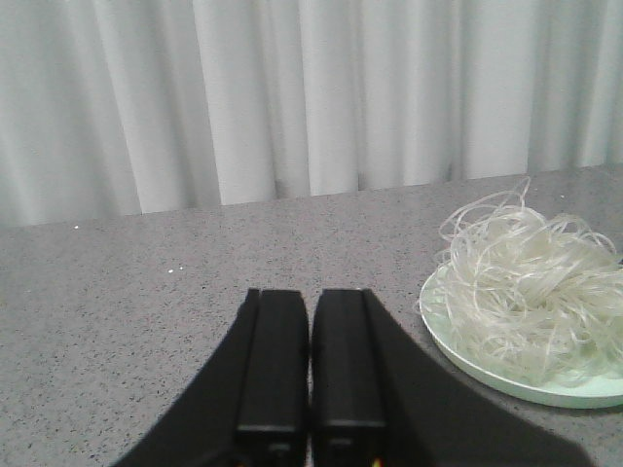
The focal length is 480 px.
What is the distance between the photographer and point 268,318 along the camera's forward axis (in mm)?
101

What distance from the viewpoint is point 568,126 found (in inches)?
27.95

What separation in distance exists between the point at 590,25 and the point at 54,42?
0.71 metres

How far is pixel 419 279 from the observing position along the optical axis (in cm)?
46.0

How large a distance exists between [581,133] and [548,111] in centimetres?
5.6

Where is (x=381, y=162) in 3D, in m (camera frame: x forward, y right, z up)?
(0.718, 0.103, 0.074)

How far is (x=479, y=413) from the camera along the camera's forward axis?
68mm

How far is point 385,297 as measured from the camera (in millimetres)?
438

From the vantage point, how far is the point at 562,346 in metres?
0.32

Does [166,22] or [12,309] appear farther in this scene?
[166,22]

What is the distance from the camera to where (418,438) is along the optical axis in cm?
6.3

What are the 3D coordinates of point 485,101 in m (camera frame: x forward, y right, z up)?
(0.676, 0.243, 0.155)

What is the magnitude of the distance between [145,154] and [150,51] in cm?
13.6

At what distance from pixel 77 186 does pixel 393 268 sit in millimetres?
486

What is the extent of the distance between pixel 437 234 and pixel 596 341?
9.40 inches

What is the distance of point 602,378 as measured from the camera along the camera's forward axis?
0.32 metres

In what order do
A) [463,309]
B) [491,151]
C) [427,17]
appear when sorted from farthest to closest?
1. [491,151]
2. [427,17]
3. [463,309]

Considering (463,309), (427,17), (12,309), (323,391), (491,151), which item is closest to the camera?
(323,391)

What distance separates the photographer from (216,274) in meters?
0.51

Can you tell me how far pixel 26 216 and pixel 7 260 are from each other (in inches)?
5.43

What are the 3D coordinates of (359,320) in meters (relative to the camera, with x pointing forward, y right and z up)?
(0.102, 0.010, -0.023)

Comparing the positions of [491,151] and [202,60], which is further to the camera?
[491,151]

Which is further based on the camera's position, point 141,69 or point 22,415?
point 141,69
